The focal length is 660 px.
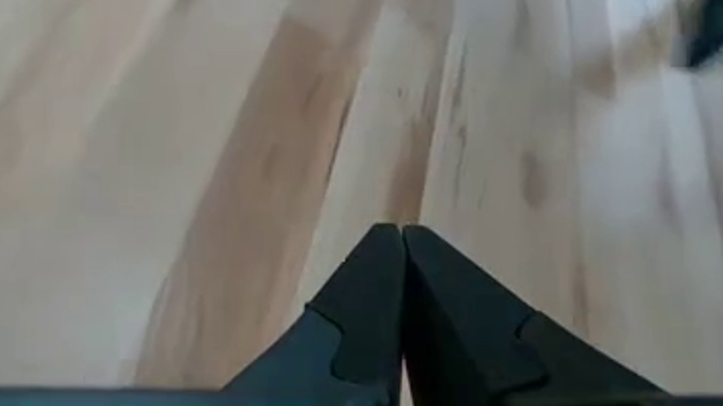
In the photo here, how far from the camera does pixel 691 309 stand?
14.53 inches

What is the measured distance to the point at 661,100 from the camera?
469mm

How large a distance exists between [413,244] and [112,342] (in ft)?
0.429

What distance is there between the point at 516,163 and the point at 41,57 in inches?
8.96

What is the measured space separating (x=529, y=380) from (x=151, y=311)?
0.165 m

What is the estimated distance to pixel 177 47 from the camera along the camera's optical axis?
0.252 meters

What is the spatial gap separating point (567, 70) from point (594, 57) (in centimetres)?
4.2

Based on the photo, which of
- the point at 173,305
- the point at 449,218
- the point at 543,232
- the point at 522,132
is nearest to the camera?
the point at 173,305

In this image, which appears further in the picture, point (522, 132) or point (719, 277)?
point (719, 277)

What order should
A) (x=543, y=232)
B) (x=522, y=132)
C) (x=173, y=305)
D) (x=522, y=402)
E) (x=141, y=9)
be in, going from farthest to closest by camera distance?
(x=522, y=132), (x=543, y=232), (x=141, y=9), (x=173, y=305), (x=522, y=402)

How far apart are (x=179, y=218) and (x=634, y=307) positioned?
0.778 feet

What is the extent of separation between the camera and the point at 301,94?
0.279 metres

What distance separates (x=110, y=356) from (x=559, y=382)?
0.162 metres

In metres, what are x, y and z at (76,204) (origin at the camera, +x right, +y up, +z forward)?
(-0.090, 0.000, 0.205)

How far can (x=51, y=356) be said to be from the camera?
184mm

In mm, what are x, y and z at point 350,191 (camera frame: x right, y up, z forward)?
(-5, 5, 270)

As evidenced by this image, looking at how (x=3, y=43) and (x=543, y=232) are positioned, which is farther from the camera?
(x=543, y=232)

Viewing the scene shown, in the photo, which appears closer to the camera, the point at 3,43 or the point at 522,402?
the point at 522,402

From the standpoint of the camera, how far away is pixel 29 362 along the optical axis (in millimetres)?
180

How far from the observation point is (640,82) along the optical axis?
1.519 ft

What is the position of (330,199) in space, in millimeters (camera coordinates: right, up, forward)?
(-13, 2, 262)

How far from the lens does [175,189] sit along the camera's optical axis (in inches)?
8.91

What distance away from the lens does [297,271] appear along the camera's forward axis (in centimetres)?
24.0
